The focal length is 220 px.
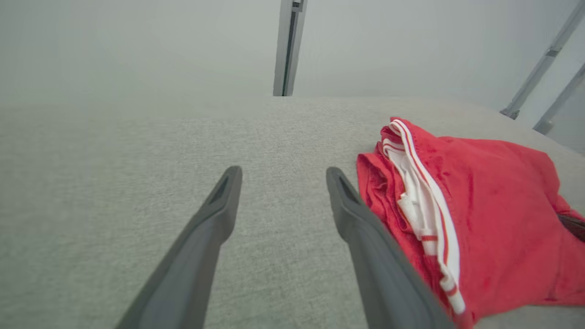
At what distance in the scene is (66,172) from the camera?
181mm

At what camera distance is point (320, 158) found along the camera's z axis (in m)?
0.23

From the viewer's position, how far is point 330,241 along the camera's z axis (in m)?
0.16

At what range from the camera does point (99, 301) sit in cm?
11.5

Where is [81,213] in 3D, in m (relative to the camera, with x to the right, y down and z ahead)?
(-0.150, 0.039, 0.153)

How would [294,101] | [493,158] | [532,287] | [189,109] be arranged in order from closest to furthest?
[532,287] < [493,158] < [189,109] < [294,101]

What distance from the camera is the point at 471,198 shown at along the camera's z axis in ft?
0.59

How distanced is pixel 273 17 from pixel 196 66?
23.5 cm

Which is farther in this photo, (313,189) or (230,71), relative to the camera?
(230,71)

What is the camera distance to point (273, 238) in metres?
0.16

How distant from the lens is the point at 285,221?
169mm

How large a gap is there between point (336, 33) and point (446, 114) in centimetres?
38.9

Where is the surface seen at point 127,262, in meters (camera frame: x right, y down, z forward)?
(-0.100, 0.064, 0.132)

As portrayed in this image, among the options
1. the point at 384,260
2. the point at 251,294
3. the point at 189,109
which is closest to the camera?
the point at 384,260

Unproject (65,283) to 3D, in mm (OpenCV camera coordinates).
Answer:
(-128, 71, 118)

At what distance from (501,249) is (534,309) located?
50 millimetres

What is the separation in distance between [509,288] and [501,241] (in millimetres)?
32

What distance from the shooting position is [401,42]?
0.68 m

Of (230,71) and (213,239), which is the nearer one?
(213,239)

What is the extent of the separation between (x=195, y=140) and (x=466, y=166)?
26.3 centimetres

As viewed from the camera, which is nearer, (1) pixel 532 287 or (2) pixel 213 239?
(2) pixel 213 239

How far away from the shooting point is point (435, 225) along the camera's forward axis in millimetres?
160

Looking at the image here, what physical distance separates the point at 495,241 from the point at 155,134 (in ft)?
1.06
